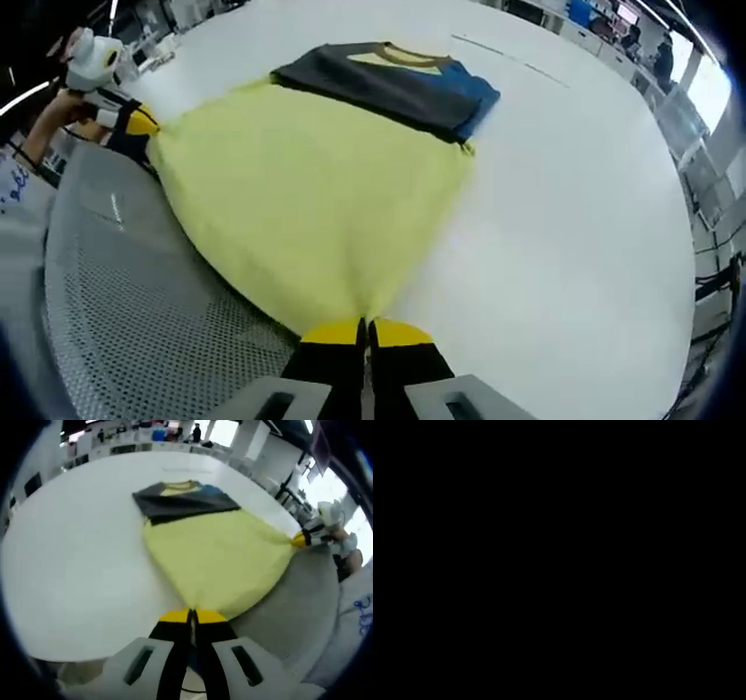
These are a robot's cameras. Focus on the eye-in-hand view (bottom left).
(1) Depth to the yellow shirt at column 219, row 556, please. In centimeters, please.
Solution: about 22.3 centimeters
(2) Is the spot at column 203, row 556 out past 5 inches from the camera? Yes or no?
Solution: yes
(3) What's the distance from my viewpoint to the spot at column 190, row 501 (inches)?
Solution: about 12.4 inches
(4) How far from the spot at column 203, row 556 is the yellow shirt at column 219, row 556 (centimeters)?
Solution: about 3.0 centimeters
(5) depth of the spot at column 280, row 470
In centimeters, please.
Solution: about 252.3 centimeters
